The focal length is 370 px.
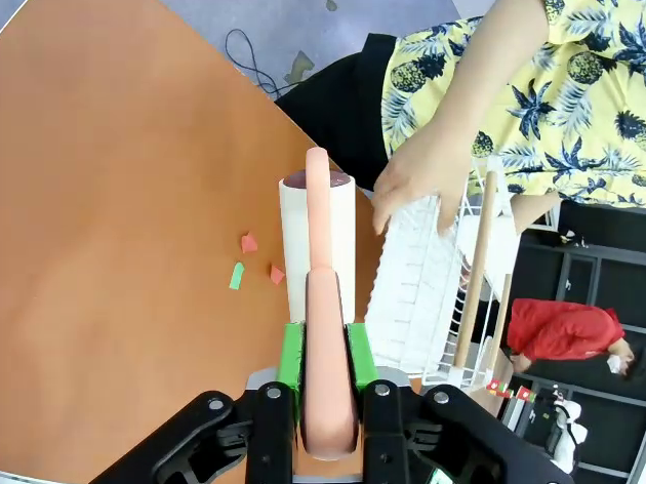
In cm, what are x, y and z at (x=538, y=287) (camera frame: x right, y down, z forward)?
(306.6, 64.0, 465.3)

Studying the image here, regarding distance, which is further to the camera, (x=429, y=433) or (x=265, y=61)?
(x=265, y=61)

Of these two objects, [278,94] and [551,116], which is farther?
[278,94]

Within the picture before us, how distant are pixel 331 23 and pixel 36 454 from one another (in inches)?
79.90

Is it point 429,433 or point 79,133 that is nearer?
point 429,433

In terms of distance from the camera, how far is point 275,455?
0.078 meters

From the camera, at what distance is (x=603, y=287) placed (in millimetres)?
3831

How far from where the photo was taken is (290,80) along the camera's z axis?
157.4 cm

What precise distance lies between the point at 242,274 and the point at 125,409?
0.806ft

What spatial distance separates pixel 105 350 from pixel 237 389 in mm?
219

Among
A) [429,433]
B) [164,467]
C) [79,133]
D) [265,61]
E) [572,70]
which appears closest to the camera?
[164,467]

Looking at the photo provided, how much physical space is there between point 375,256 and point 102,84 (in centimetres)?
58.1

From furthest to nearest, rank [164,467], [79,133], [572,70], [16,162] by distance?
1. [572,70]
2. [79,133]
3. [16,162]
4. [164,467]

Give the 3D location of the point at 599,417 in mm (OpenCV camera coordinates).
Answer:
(3045, 1923, 2945)

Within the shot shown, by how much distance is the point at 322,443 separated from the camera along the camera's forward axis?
0.329ft

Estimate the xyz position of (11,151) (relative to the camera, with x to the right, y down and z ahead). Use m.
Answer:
(-0.309, -0.091, 0.268)

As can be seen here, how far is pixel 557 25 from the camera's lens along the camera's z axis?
1.174ft

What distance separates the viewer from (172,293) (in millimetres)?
432

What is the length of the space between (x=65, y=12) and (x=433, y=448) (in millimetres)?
475

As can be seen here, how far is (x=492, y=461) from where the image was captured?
2.91 inches

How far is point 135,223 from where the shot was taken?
1.270ft

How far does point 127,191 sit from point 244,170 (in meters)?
0.167

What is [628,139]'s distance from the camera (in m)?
0.404
